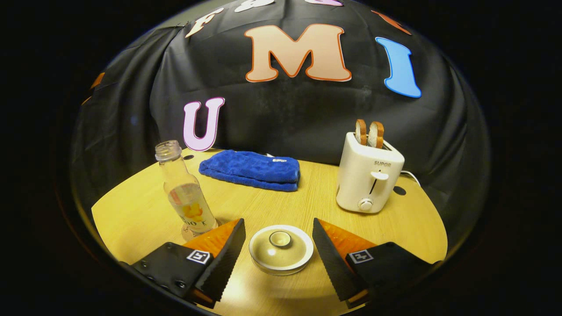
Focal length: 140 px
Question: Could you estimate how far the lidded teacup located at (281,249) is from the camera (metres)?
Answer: 0.153 metres.

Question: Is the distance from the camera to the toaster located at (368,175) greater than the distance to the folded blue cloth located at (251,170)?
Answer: Nope.

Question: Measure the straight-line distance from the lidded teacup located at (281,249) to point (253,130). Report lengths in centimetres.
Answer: 55.4 centimetres.

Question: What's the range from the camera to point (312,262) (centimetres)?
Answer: 17.8 centimetres.

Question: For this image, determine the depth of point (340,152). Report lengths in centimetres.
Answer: 52.1 centimetres.

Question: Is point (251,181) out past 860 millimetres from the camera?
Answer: Nope.

